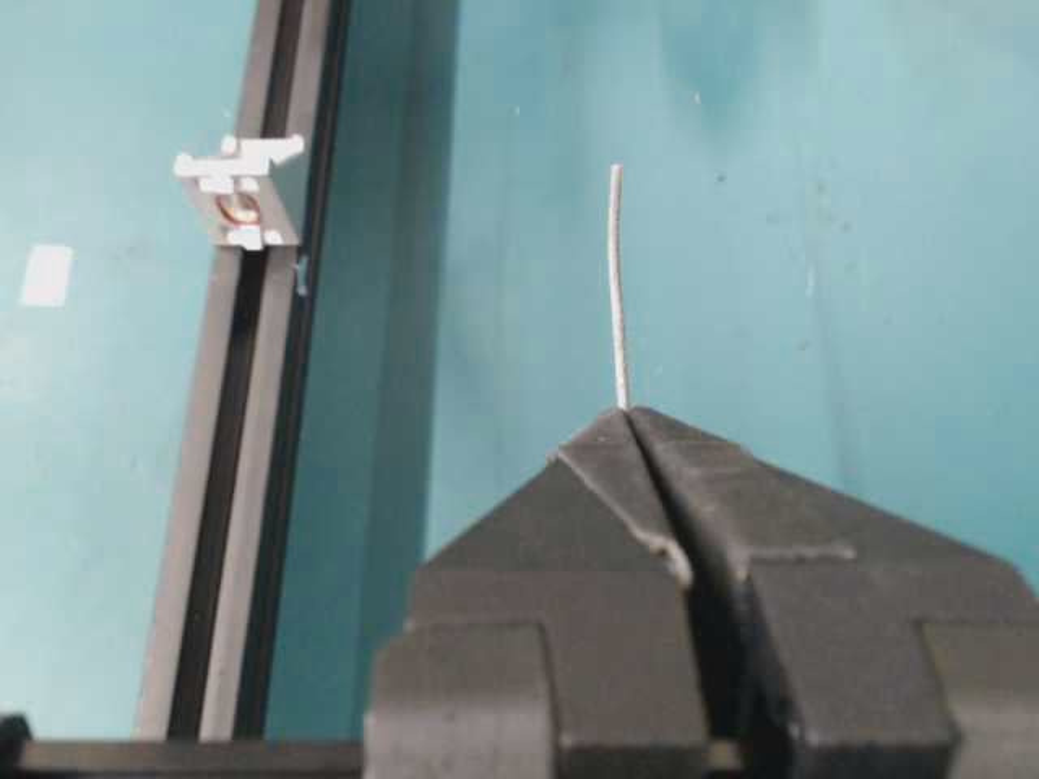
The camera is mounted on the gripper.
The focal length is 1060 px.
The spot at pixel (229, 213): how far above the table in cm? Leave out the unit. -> 5.0
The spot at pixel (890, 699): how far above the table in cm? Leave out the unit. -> 17.4
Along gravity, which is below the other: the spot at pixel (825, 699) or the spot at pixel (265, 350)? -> spot at pixel (265, 350)
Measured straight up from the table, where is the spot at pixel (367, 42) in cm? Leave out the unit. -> 0.0
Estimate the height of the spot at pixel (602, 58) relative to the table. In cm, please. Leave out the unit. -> 0.0
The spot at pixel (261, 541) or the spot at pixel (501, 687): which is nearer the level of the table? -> spot at pixel (261, 541)
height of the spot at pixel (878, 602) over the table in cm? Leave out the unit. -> 16.8
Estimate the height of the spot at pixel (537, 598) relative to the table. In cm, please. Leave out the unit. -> 16.9
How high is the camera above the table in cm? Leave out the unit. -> 23.8
